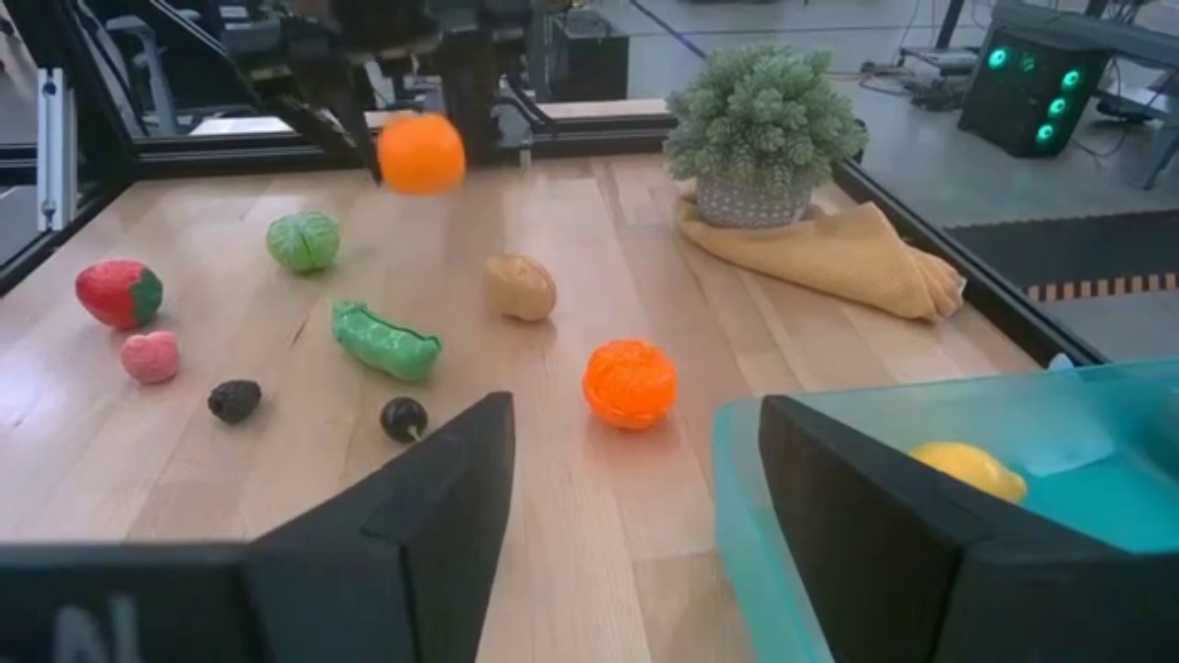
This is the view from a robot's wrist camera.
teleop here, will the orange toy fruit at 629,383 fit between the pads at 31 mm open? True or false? False.
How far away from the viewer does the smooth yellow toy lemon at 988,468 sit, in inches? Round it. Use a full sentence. The distance between the lens and the smooth yellow toy lemon at 988,468 is 10 in.
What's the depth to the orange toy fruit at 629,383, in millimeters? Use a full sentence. Measured from the camera, the orange toy fruit at 629,383 is 321 mm away.
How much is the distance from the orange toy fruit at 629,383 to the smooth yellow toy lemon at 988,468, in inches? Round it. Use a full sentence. The estimated distance from the smooth yellow toy lemon at 988,468 to the orange toy fruit at 629,383 is 7 in.
